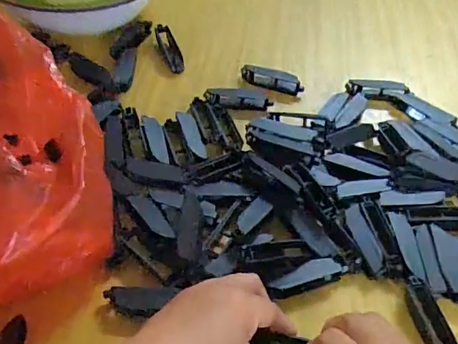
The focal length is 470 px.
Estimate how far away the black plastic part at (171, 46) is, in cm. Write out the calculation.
Opposite edges: (157, 24), (181, 73)
True span ≈ 6.5 cm
Apparent span = √((181 - 157)² + (73 - 24)²) = 55 px
Distance = focal length × true span / apparent span = 470 × 6.5 / 55 = 55.5 cm
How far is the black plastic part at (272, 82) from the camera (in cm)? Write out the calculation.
Opposite edges: (240, 71), (304, 88)
True span ≈ 7.7 cm
Apparent span = √((304 - 240)² + (88 - 71)²) = 66 px
Distance = focal length × true span / apparent span = 470 × 7.7 / 66 = 54.8 cm
